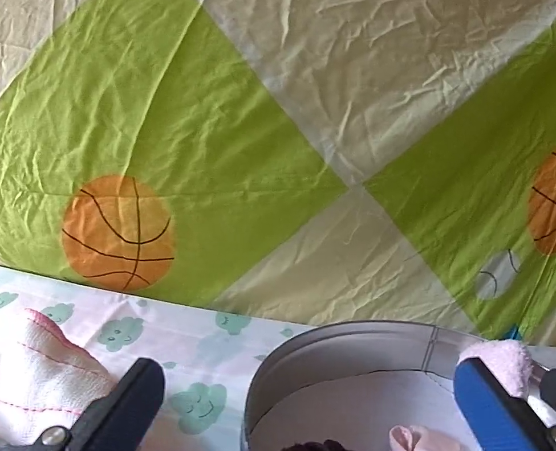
What's the camera's distance to point (411, 191)? Use meters. A rough figure will do. Return JSON.
Answer: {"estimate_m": 0.36}
What's the depth to point (109, 419)? Use meters. A rough figure will do. Return JSON.
Answer: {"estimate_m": 0.07}
From the camera's point of view, is point (176, 323) more than 0.23 metres away? Return JSON.
Answer: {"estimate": true}
the depth at point (283, 441)? Use meters. A rough figure will do. Return JSON.
Answer: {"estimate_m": 0.21}
In this picture, how far from the camera is point (61, 148)? Use meters. A rough figure will do. Return JSON.
Answer: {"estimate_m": 0.33}
